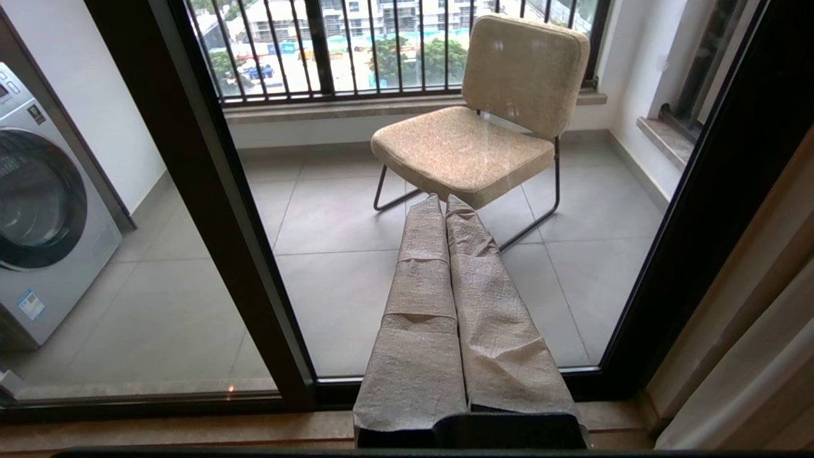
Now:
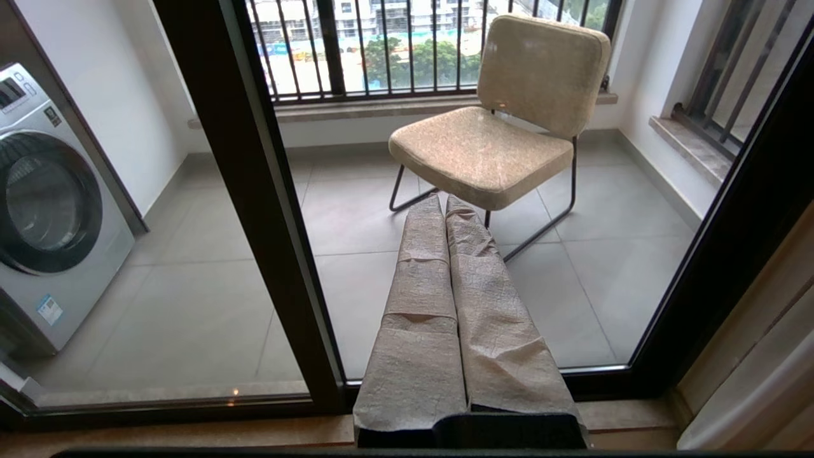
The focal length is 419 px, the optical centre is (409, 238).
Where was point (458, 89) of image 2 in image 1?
[446, 89]
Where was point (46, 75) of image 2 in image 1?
[32, 76]
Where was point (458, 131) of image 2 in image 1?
[440, 131]
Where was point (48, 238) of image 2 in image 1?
[31, 235]
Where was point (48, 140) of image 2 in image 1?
[34, 139]
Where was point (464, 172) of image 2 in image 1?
[442, 171]
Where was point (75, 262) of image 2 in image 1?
[58, 258]
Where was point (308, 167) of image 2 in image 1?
[297, 166]
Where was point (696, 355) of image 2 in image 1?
[660, 357]
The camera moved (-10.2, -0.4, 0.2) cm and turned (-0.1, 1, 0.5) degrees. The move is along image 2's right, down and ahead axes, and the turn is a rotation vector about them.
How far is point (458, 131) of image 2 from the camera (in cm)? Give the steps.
Match in image 1: (440, 131)
Lens distortion: small
With the camera's turn undone = (440, 131) rotated by (0.1, -1, -0.5) degrees = (432, 130)
Disparity in x = 432 - 458 = -26 px
Pixels from centre = 432 - 409 = 23 px
Depth = (focal length · move right - pixels from centre · move ahead) / disparity = (419 · (-10.2) - 23 · 0.2) / (-26) = (-4273.8 - 4.6) / (-26) = -4278.4 / (-26) = 164.6 cm
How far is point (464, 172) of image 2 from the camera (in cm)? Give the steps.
Match in image 1: (442, 171)
Lens distortion: small
With the camera's turn undone = (442, 171) rotated by (0.1, -1, -0.5) degrees = (434, 170)
Disparity in x = 434 - 464 = -30 px
Pixels from centre = 434 - 409 = 25 px
Depth = (focal length · move right - pixels from centre · move ahead) / disparity = (419 · (-10.2) - 25 · 0.2) / (-30) = (-4273.8 - 5) / (-30) = -4278.8 / (-30) = 142.6 cm
